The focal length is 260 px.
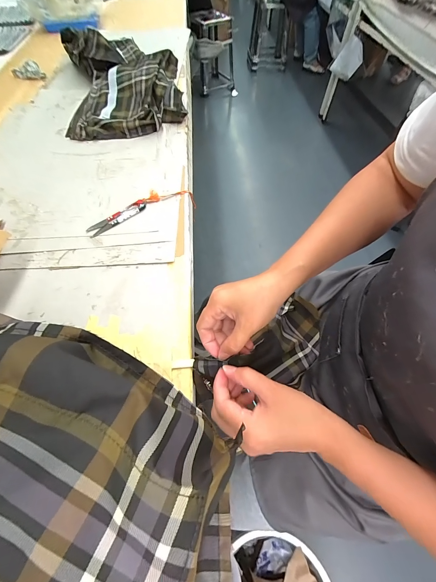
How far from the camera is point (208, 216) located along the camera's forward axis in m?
1.608

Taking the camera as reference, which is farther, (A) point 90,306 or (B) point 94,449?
(A) point 90,306

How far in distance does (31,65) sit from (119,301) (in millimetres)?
828

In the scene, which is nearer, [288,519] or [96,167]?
[288,519]

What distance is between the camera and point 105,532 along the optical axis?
132 millimetres

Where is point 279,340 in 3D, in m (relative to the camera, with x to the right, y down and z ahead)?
(0.082, 0.066, 0.342)

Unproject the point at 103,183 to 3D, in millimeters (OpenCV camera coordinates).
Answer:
(-219, -205, 489)

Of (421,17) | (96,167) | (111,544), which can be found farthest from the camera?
(421,17)

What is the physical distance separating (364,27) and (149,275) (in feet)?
6.163

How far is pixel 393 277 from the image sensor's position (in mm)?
253

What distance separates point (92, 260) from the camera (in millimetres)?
392

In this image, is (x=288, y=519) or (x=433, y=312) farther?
(x=288, y=519)

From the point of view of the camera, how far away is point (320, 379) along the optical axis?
0.422m

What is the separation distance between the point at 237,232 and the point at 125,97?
1207mm

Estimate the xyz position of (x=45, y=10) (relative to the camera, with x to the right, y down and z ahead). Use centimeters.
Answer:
(-60.3, -97.7, 89.6)

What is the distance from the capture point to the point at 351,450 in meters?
0.234

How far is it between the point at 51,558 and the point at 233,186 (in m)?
1.958

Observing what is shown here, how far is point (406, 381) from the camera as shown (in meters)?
0.224

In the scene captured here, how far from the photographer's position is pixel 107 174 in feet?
1.646

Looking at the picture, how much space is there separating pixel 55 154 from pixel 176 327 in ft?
1.594

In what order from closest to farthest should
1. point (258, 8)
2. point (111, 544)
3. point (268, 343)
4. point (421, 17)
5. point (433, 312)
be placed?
point (111, 544) → point (433, 312) → point (268, 343) → point (421, 17) → point (258, 8)

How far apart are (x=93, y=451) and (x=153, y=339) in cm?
17.9

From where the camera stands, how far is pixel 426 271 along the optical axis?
214mm
